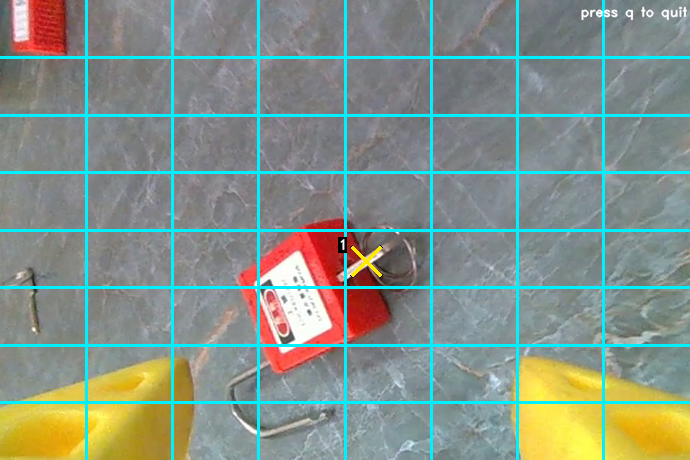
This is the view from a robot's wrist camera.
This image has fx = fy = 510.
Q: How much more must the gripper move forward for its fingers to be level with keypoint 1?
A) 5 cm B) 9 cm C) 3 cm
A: A) 5 cm
